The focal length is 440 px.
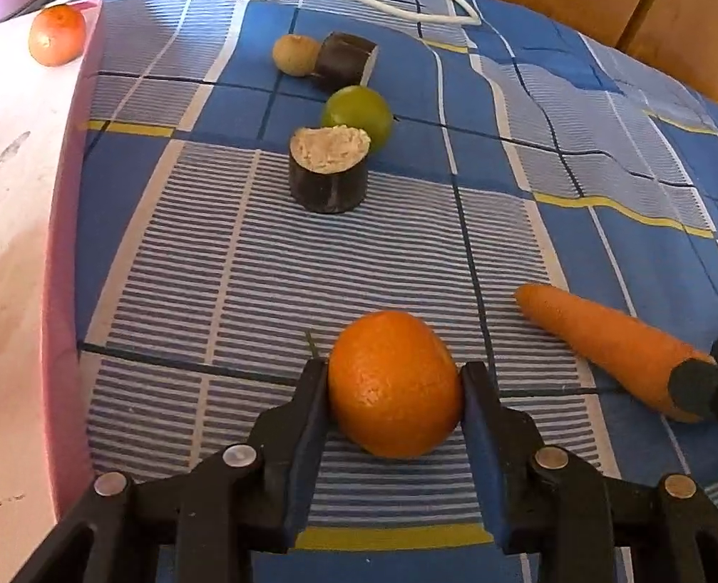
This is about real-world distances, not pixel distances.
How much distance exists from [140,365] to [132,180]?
82 mm

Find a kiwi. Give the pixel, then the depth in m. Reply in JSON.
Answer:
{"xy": [296, 53], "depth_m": 0.209}

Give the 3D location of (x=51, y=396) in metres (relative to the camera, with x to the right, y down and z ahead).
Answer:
(-0.071, 0.026, 0.081)

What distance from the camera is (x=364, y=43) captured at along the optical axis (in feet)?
0.667

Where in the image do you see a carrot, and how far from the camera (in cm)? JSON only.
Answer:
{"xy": [602, 348], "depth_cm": 14.1}

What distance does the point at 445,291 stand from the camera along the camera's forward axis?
0.161 metres

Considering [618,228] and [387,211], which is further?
[618,228]

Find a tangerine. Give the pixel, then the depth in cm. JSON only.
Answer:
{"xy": [56, 34], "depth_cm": 16.8}

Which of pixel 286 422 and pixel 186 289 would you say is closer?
pixel 286 422

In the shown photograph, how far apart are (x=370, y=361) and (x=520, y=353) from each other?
0.072 m

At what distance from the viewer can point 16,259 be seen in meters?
0.124

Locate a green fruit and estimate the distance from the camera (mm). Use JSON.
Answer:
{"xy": [357, 115], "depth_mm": 175}

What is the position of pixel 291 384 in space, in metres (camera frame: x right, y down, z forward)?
(-0.020, 0.028, 0.128)

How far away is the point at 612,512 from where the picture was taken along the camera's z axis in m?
0.064

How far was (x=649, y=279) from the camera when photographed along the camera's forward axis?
0.620 feet

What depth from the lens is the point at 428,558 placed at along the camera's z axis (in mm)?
105

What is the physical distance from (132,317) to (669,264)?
25.9cm

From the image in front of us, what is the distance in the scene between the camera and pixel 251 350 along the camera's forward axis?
131 millimetres

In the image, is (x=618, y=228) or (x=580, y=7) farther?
(x=580, y=7)

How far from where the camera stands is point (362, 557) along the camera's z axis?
0.103 meters

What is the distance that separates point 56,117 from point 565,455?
0.241 m
